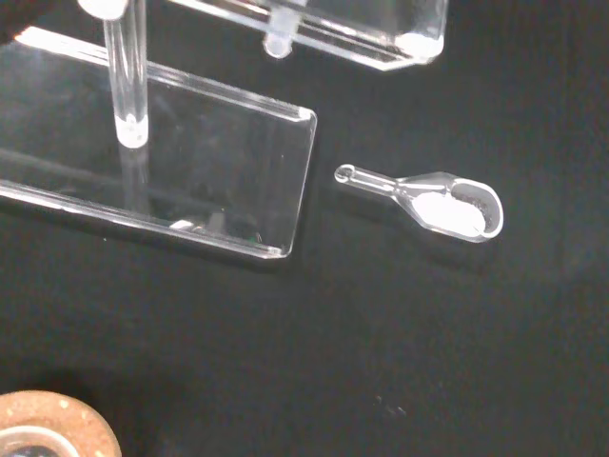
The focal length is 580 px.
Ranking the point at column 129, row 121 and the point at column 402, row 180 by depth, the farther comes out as the point at column 402, row 180.
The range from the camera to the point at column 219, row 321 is 12.1 inches.
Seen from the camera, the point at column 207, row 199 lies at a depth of 12.7 inches.
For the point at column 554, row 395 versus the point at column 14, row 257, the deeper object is the point at column 554, row 395.
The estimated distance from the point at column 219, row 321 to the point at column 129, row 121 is 4.4 inches.
